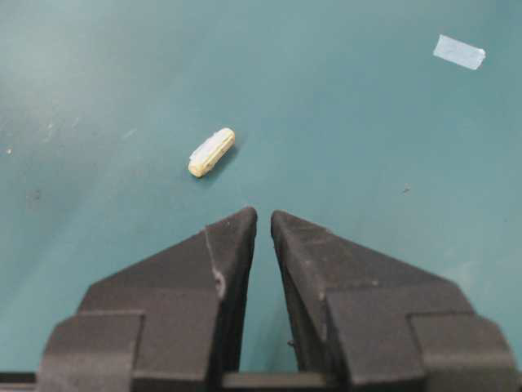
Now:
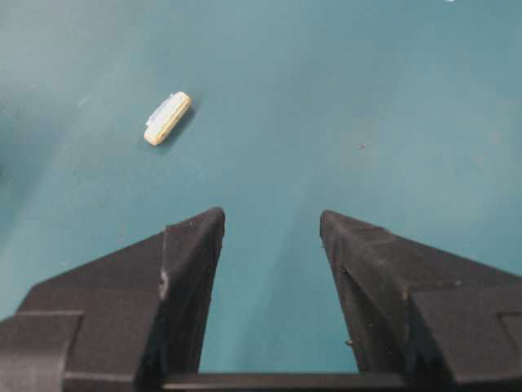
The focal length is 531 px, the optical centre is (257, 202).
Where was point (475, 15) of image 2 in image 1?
[504, 79]
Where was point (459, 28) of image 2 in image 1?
[491, 90]
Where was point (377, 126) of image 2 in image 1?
[422, 169]
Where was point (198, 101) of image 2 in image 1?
[242, 139]
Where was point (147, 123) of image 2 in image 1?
[191, 157]
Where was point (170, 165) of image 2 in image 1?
[213, 196]
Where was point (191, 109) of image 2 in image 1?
[235, 146]
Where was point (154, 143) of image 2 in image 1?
[198, 174]
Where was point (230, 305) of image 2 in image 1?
[279, 341]
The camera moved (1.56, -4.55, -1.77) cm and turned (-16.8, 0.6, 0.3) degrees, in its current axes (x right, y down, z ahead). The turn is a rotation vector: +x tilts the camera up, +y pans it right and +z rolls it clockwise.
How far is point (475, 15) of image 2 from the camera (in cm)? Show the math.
In image 1: (504, 79)
Lens distortion: small
Without the rotation = (504, 79) rotated by (16.8, -0.6, -0.3) degrees = (526, -103)
Shift in y = -103 - 15 = -118 px
Pixels from centre = -103 - 202 = -305 px
Depth = (focal length * move down - pixels from centre * move ahead) / shift = (531 * (-4.55) - (-305) * (-1.77)) / (-118) = (-2416.05 - 539.85) / (-118) = -2955.9 / (-118) = 25.1 cm
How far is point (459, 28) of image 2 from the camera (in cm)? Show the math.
In image 1: (491, 90)
Lens distortion: small
Without the rotation = (491, 90) rotated by (16.8, -0.6, -0.3) degrees = (510, -89)
Shift in y = -89 - 28 = -117 px
Pixels from centre = -89 - 202 = -291 px
Depth = (focal length * move down - pixels from centre * move ahead) / shift = (531 * (-4.55) - (-291) * (-1.77)) / (-117) = (-2416.05 - 515.07) / (-117) = -2931.12 / (-117) = 25.1 cm
